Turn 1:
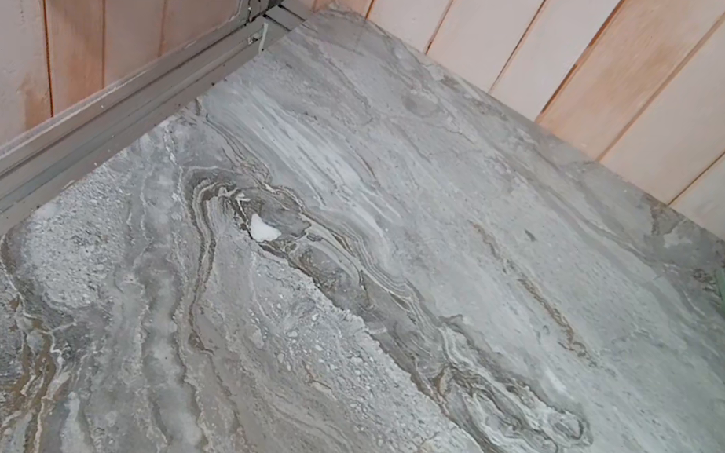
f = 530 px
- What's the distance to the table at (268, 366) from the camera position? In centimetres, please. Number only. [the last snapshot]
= 26.2
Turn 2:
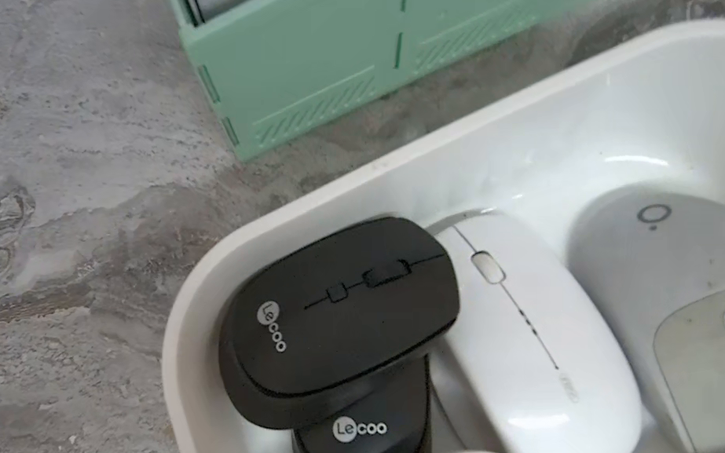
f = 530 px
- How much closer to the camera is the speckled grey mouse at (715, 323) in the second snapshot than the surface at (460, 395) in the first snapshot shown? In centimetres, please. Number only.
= 9.6
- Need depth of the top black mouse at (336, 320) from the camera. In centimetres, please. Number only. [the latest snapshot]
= 18.8
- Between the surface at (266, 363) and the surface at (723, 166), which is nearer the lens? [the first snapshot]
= surface at (266, 363)
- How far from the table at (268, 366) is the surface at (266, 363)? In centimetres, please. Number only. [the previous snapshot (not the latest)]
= 0.2
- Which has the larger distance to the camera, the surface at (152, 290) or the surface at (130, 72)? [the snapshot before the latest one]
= surface at (130, 72)
